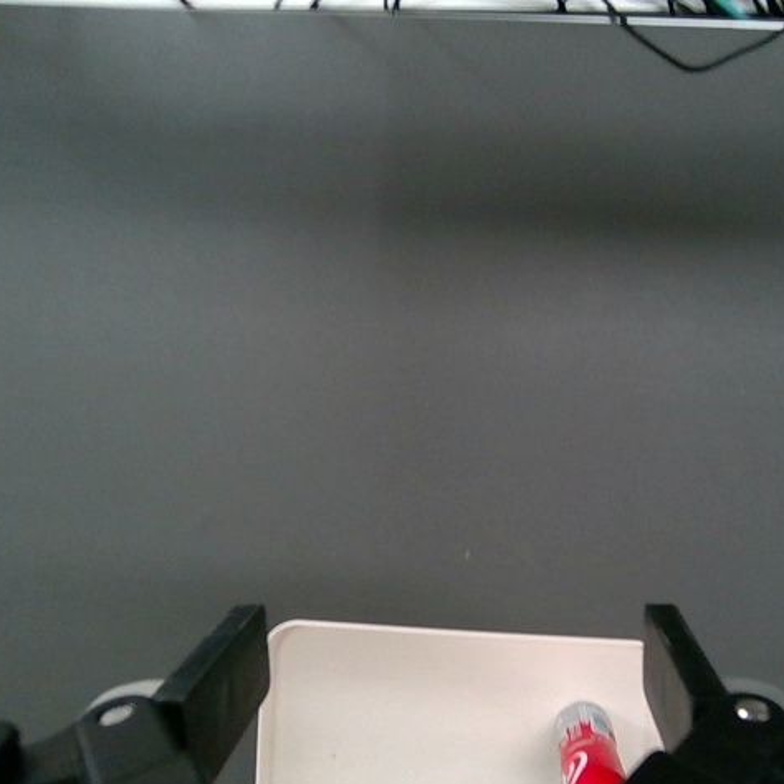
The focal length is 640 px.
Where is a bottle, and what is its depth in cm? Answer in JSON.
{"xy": [589, 760], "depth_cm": 47.4}
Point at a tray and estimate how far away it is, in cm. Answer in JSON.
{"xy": [434, 703], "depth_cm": 58.7}
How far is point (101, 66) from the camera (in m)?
0.603
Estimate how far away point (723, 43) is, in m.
0.600
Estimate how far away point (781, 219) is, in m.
0.596
